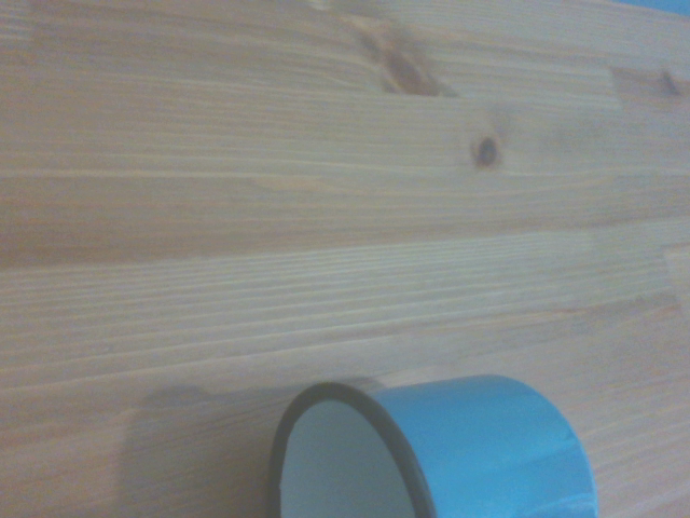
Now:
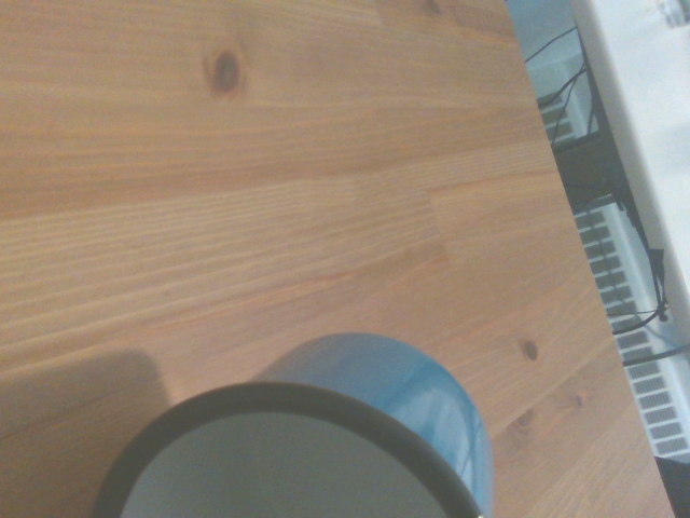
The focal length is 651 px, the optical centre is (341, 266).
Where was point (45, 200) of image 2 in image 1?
[368, 237]
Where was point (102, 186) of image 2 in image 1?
[402, 230]
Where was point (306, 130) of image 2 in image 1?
[549, 193]
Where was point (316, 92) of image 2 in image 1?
[558, 164]
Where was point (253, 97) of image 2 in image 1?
[507, 170]
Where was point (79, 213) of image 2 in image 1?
[387, 247]
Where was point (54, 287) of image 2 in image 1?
[371, 293]
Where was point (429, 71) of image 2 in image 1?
[666, 144]
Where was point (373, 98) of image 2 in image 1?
[610, 168]
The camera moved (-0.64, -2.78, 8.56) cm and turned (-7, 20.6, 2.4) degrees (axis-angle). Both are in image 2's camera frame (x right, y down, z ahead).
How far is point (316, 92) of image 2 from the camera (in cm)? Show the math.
In image 1: (558, 164)
Lens distortion: small
Without the rotation = (558, 164) rotated by (7, -20.6, -2.4) degrees = (313, 83)
Disparity in y = 83 − 92 = -9 px, too small to triangulate
Depth by eye ≈ 30.6 cm
